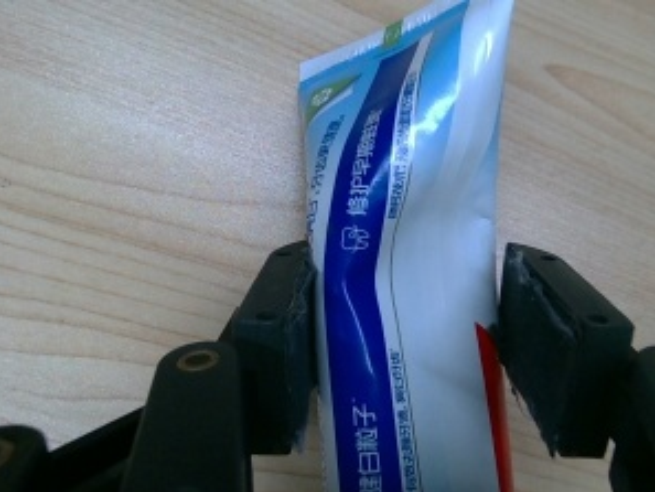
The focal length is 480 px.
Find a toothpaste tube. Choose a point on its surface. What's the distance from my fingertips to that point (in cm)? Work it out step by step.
Where the fingertips would meet: at (409, 301), depth ≈ 11.2 cm
Toothpaste tube: at (400, 93), depth ≈ 9.6 cm
Forward = object depth - fingertip depth = 9.6 - 11.2 = -1.6 cm
Right of the fingertips ≈ -0.3 cm
Down from the fingertips ≈ -4.3 cm
Straight-line distance = √(forward² + right² + down²) = √((-1.6)² + (-0.3)² + (-4.3)²) = 4.6 cm
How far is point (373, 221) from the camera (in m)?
0.090
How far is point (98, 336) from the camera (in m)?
0.109
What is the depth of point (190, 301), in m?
0.114
